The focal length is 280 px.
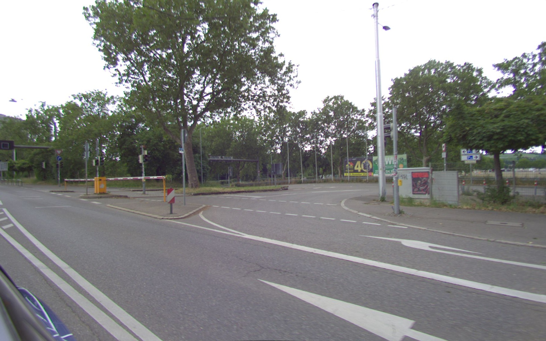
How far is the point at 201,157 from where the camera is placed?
130 ft

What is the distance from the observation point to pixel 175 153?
120 ft

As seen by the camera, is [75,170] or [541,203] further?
[75,170]

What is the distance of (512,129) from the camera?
840cm

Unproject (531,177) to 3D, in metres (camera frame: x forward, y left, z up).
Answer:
(27.44, -25.38, -0.71)

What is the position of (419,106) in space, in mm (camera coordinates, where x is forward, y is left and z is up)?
(30516, -16221, 6566)

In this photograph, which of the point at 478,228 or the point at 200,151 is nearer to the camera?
the point at 478,228

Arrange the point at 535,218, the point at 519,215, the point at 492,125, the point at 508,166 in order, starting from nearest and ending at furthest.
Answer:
1. the point at 535,218
2. the point at 519,215
3. the point at 492,125
4. the point at 508,166

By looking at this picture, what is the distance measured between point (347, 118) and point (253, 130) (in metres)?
17.8

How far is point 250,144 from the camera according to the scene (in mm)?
62651

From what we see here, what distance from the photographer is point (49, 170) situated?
4363 cm

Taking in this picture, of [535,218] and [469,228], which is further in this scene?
[535,218]

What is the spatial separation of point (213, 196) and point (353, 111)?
30.7 meters

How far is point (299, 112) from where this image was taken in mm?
50161

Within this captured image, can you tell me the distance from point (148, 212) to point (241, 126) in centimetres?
5131

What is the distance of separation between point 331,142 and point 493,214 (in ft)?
127

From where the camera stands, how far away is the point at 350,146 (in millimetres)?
45002

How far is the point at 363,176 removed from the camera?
140ft

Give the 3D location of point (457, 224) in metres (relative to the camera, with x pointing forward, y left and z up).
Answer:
(7.36, -4.89, -1.38)

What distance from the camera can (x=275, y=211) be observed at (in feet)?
34.9

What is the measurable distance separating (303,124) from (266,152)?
14744 millimetres

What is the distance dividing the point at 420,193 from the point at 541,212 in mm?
3746

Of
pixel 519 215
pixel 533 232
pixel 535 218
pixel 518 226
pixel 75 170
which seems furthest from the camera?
pixel 75 170
